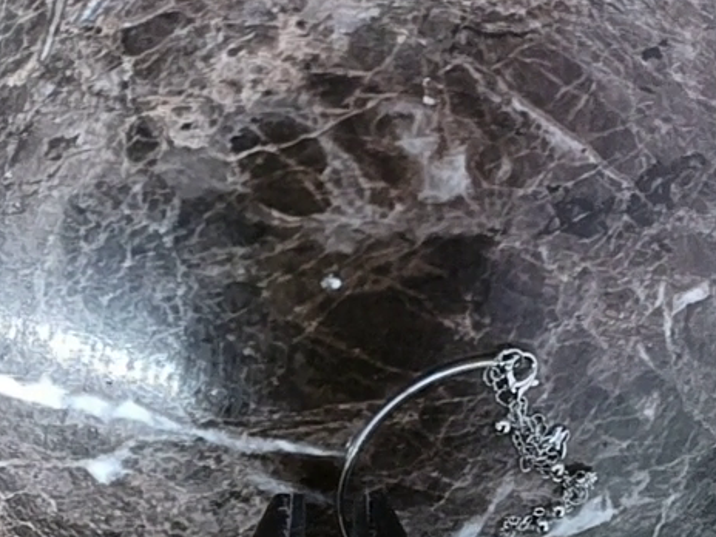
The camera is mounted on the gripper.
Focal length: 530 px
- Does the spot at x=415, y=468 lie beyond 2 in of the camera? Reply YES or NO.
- YES.
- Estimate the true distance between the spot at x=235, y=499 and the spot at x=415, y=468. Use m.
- My estimate is 0.036 m.
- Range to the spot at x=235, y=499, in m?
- Roughly 0.097 m.
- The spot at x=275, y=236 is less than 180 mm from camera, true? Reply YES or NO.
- YES.
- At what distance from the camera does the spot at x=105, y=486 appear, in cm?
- 9.4 cm from the camera.
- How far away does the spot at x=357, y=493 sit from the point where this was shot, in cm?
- That's 9.8 cm.
